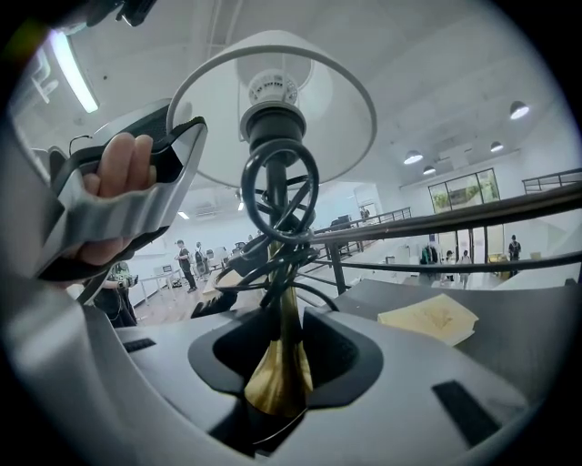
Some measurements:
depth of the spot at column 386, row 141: 3150 millimeters
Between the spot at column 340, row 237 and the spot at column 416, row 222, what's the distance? 450 millimeters
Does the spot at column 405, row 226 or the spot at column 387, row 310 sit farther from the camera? the spot at column 405, row 226
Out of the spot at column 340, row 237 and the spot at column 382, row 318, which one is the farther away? the spot at column 340, row 237
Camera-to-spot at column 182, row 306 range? 2486 millimeters
